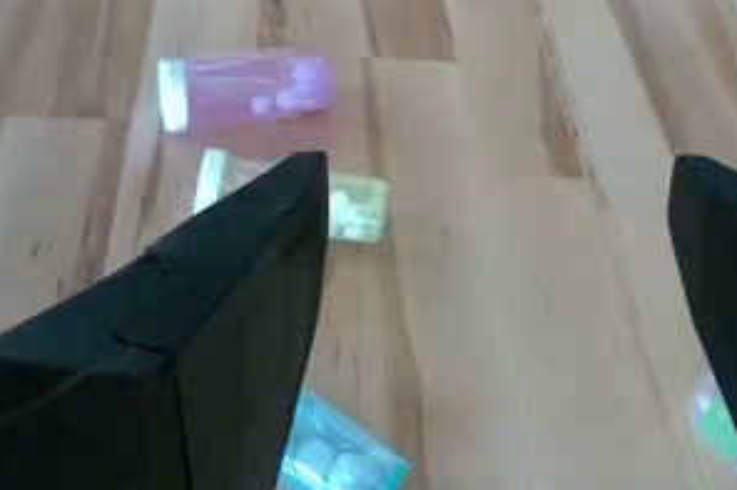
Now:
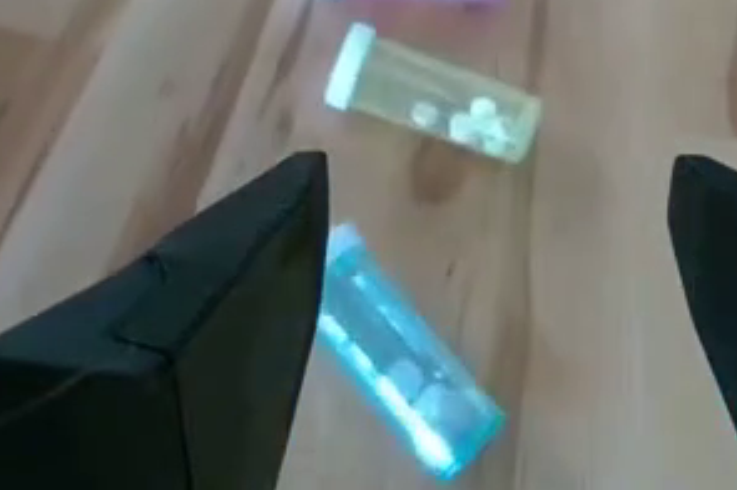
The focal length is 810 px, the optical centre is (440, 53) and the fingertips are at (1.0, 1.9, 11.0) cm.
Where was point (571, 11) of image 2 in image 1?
[398, 100]
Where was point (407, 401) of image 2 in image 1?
[321, 476]
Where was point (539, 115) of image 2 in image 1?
[387, 195]
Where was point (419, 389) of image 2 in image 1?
[330, 462]
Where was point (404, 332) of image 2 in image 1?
[308, 415]
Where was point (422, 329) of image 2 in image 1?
[323, 408]
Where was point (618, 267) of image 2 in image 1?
[485, 310]
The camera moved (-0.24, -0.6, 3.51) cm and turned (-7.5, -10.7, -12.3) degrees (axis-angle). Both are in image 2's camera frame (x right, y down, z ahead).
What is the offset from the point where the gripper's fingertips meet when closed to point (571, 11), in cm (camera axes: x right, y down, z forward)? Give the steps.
In image 1: (398, 100)
Lens distortion: small
With the camera's turn undone = (398, 100) rotated by (7.5, 10.7, 12.3) degrees = (551, 1)
Shift in x = 551 - 571 = -20 px
Pixels from centre = 551 - 440 = 111 px
Depth = (focal length * move right - pixels from centre * move ahead) / shift = (810 * (-0.24) - 111 * 3.51) / (-20) = (-194.4 - 389.61) / (-20) = -584.01 / (-20) = 29.2 cm
Right of the camera = (x - centre x) * depth / focal length = (571 - 440) * 29.2 / 810 = 4.7 cm
Down from the camera = (y - centre y) * depth / focal length = (11 - 53) * 29.2 / 810 = -1.5 cm
From the fingertips = (right, down, depth) - fingertips = (4.7, -1.5, 29.2) - (1.0, 1.9, 11.0) = (3.7, -3.4, 18.2) cm
Would the fingertips close on that exact spot? no
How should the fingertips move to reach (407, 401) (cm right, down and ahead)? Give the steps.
In image 1: (321, 476)
Lens distortion: small
With the camera's turn undone = (321, 476) rotated by (7.5, 10.7, 12.3) degrees = (404, 327)
Shift in y = 327 - 401 = -74 px
Pixels from centre = 327 - 53 = 274 px
Depth = (focal length * move down - pixels from centre * move ahead) / shift = (810 * (-0.6) - 274 * 3.51) / (-74) = (-486 - 961.74) / (-74) = -1447.74 / (-74) = 19.6 cm
Right of the camera = (x - centre x) * depth / focal length = (407 - 440) * 19.6 / 810 = -0.8 cm
Down from the camera = (y - centre y) * depth / focal length = (401 - 53) * 19.6 / 810 = 8.4 cm
From the fingertips = (right, down, depth) - fingertips = (-0.8, 8.4, 19.6) - (1.0, 1.9, 11.0) = (-1.8, 6.5, 8.6) cm
Would the fingertips close on that exact spot? no
